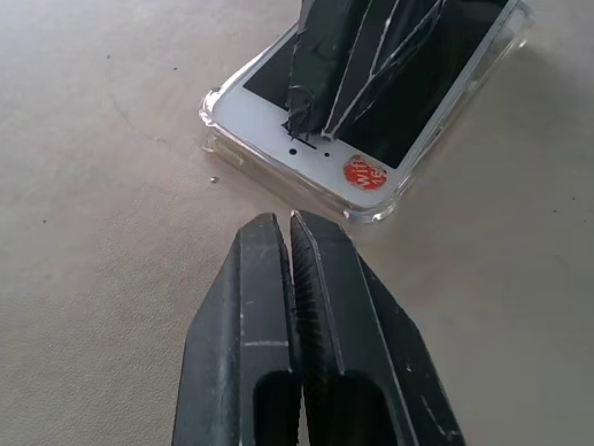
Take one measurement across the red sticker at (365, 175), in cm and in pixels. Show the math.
Real size ≈ 1.1 cm
Edges: (344, 163), (382, 186)
Apparent size = √((382 - 344)² + (186 - 163)²) = 44 px
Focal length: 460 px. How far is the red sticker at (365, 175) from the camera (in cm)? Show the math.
Depth = focal length · real size / apparent size = 460 · 1.1 / 44 = 11.5 cm
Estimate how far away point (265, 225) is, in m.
0.10
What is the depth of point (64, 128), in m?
0.13
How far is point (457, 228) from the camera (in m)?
0.11
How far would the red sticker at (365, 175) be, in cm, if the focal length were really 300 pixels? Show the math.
Depth = focal length · real size / apparent size = 300 · 1.1 / 44 = 7.5 cm
